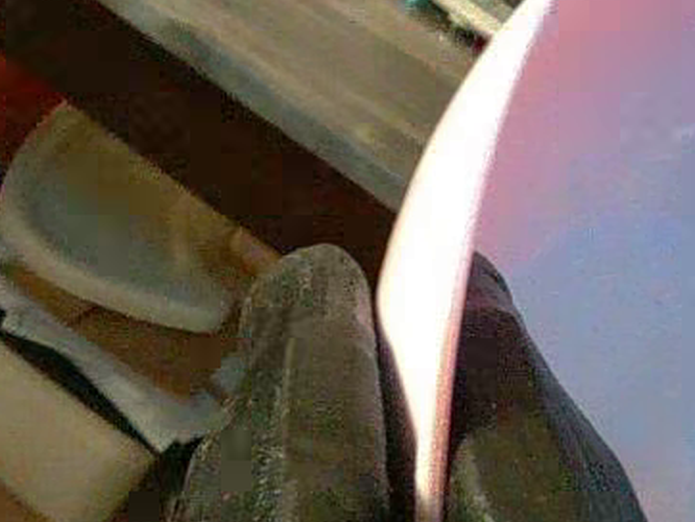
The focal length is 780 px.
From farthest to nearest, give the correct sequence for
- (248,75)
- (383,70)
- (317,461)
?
(383,70) > (248,75) > (317,461)

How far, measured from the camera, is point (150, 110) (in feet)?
1.34

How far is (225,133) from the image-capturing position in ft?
1.30

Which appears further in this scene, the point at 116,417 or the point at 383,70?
the point at 116,417

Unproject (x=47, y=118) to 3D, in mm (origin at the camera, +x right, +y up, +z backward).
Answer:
(-367, 175, -928)

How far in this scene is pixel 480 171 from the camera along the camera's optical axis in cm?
6.9

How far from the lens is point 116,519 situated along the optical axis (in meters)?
0.90

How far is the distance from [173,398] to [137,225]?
0.22 metres

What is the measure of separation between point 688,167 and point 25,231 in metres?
0.76

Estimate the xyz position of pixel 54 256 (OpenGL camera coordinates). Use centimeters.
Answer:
(-29.9, 0.6, -78.0)

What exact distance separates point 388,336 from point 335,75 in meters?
0.35

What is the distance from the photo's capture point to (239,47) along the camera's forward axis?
372 millimetres

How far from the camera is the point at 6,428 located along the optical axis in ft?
2.67

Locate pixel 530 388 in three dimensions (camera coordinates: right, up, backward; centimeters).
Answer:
(1.5, -1.1, -6.7)

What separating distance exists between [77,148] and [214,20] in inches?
23.40

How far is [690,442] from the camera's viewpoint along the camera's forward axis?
14.2cm

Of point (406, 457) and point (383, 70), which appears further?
point (383, 70)

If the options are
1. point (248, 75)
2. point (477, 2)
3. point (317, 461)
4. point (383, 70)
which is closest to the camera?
point (317, 461)

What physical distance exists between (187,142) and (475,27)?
1.177 feet

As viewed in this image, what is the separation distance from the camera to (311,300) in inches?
3.00

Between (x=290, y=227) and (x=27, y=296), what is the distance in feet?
1.50

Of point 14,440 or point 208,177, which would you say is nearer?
point 208,177

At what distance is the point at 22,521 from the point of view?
84.9cm
